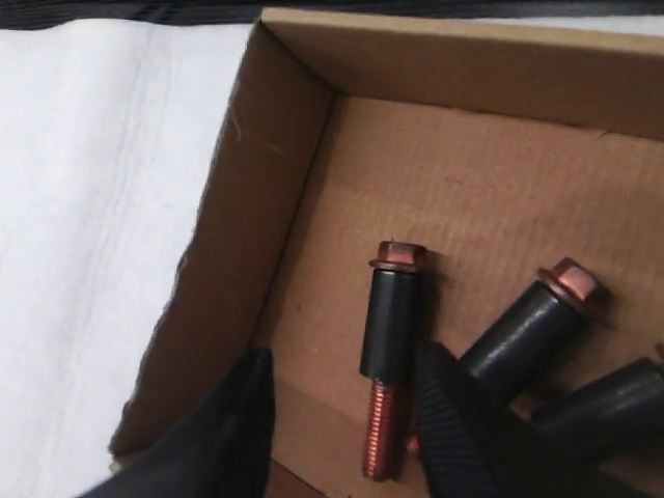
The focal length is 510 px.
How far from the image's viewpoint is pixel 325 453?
0.596 feet

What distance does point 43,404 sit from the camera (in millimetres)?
265

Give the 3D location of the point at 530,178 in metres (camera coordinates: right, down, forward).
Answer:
(0.062, -0.016, 0.164)

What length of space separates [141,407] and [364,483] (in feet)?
0.25

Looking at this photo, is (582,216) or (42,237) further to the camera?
(42,237)

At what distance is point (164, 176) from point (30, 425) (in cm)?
14.9

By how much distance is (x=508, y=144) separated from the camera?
169 mm

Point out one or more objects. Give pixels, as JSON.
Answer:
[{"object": "box", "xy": [250, 206]}]

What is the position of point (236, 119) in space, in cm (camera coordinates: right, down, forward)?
(-3.2, -3.4, 15.9)

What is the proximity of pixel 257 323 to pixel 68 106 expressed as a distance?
19.6 cm

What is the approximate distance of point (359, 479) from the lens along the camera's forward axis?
0.17m

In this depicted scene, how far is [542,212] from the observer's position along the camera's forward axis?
0.16m

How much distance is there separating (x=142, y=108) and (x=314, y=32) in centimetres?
15.4

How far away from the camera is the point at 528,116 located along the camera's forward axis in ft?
0.54

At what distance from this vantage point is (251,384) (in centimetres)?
9.4

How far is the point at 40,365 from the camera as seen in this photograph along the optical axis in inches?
10.67

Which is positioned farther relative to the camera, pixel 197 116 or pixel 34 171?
pixel 34 171

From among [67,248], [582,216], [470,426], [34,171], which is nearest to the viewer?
[470,426]
